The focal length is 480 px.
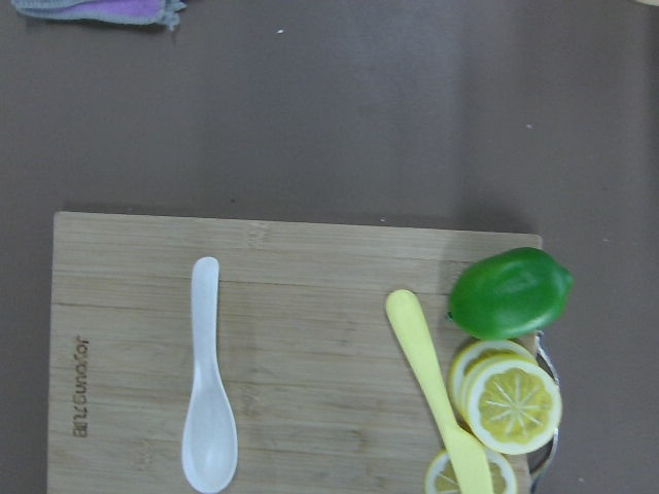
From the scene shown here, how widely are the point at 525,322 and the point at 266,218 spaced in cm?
18.0

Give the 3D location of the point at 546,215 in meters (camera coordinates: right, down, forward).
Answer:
(0.146, -0.020, 0.322)

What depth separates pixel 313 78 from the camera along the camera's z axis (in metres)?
0.33

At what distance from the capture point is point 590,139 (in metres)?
0.32

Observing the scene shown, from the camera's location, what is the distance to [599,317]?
1.054 ft

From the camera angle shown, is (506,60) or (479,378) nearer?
(479,378)

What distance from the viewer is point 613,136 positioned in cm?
31.9

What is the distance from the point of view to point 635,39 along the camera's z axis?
31.7 cm

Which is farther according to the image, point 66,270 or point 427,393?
point 66,270

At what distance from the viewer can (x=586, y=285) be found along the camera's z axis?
321 millimetres

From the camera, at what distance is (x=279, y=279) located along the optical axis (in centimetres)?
31.9

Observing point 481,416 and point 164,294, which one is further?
point 164,294

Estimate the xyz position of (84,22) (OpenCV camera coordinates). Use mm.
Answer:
(-177, -161, 341)

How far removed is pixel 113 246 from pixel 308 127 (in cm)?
15.7

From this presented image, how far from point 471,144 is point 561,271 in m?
0.10

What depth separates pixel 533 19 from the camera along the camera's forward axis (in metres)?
0.32

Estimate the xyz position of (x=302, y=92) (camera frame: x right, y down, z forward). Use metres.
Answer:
(-0.020, -0.107, 0.332)

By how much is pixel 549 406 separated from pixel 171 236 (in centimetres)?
26.6

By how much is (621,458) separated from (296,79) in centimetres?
34.3

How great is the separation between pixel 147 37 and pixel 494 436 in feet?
1.17

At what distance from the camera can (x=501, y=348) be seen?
30.1 centimetres
